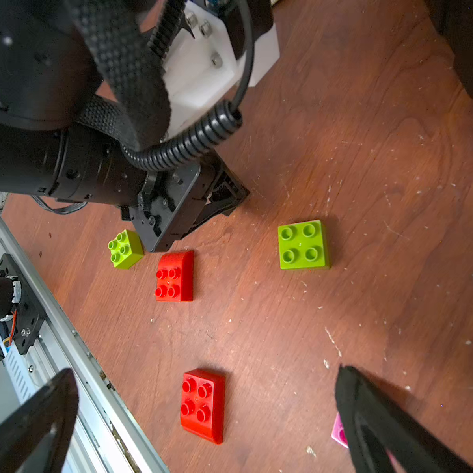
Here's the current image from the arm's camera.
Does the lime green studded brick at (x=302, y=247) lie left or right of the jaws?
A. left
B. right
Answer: B
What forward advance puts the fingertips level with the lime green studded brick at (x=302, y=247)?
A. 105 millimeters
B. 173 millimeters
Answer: A
